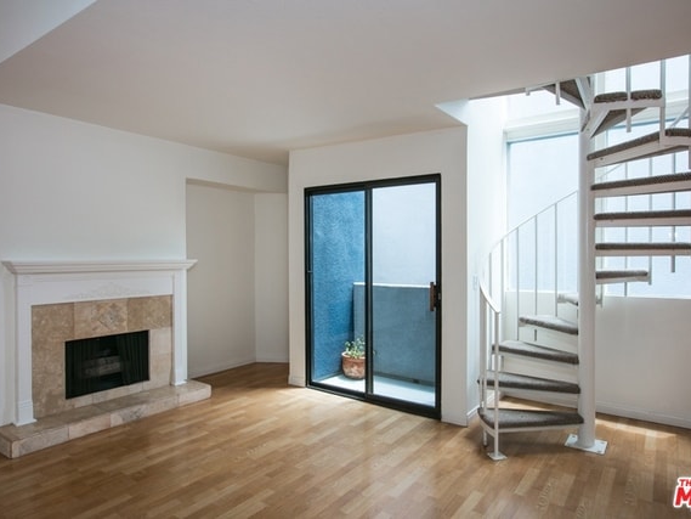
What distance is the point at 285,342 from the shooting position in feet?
19.0

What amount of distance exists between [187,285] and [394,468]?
3150 mm

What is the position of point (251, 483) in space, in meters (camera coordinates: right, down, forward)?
(-0.56, 1.34, 2.72)

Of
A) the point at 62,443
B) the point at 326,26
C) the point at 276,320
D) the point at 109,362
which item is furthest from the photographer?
the point at 276,320

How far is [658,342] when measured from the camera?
3.72 meters

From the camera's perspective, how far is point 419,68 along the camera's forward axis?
2.56 metres

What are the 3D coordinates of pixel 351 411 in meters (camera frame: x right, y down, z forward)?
(0.05, 1.33, 3.97)

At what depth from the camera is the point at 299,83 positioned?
2778 mm

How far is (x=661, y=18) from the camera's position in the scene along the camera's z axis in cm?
197

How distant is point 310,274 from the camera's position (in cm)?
464

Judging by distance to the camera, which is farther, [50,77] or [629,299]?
[629,299]

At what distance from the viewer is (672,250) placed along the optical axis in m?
3.10

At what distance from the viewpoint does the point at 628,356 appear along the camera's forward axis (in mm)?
3856

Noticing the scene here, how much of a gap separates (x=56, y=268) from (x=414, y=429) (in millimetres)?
3018

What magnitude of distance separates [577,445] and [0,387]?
13.7 feet

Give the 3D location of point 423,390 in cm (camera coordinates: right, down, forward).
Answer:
(68, 115, 398)

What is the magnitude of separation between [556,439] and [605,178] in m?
2.26

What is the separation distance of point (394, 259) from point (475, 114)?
1402 millimetres

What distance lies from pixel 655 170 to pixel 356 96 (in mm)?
2676

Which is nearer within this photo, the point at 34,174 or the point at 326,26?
the point at 326,26

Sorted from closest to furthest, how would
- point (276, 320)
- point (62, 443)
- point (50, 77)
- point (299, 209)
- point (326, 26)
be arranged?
point (326, 26)
point (50, 77)
point (62, 443)
point (299, 209)
point (276, 320)

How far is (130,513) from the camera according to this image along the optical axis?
2.40 m
